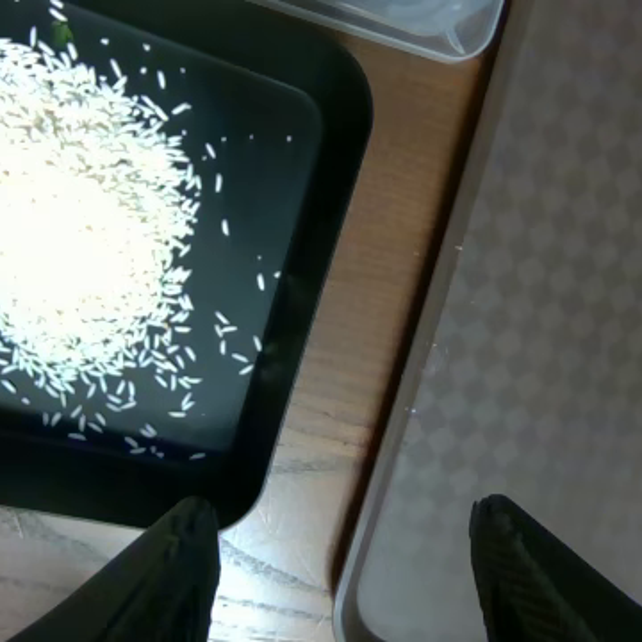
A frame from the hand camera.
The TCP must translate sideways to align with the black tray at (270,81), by 27 mm to the left.
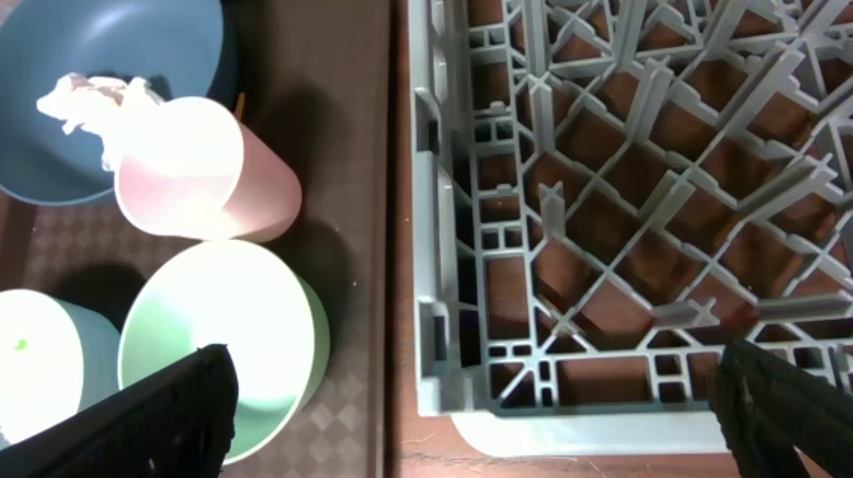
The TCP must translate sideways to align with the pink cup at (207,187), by 156 mm to the left.
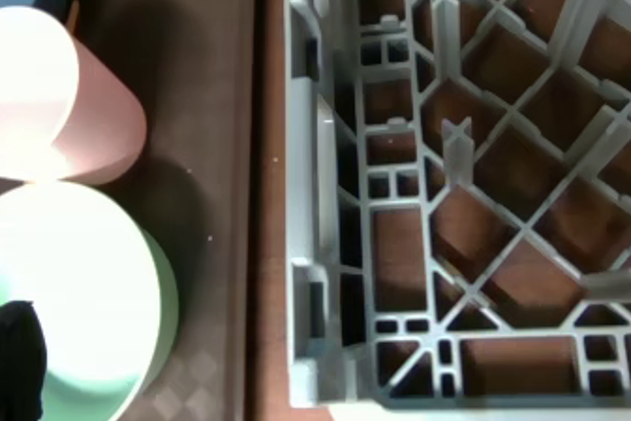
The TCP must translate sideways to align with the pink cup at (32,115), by 146 mm to the left.
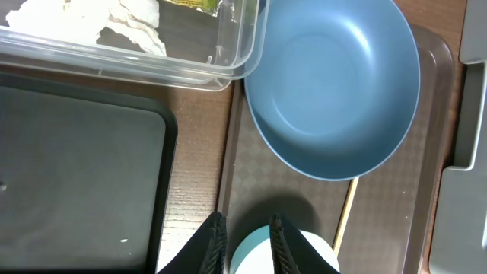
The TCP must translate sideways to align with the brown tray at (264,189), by 22 mm to the right.
